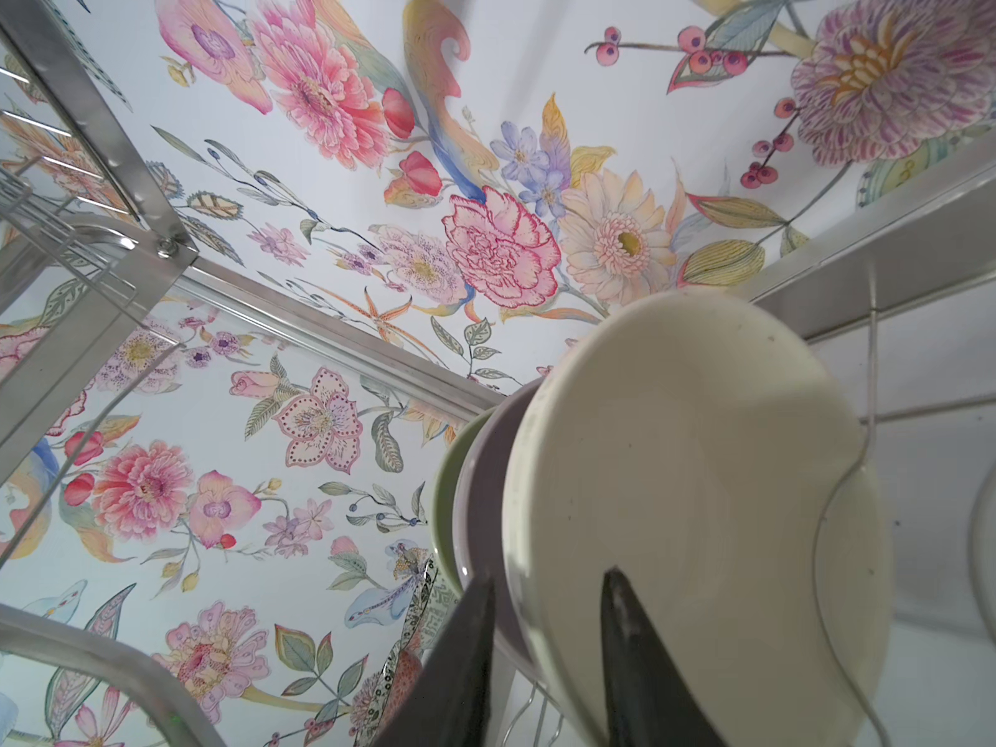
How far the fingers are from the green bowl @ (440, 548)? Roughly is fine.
Approx. 5 inches

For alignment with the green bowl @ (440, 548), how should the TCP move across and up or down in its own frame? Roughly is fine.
Left by 2 inches / down by 4 inches

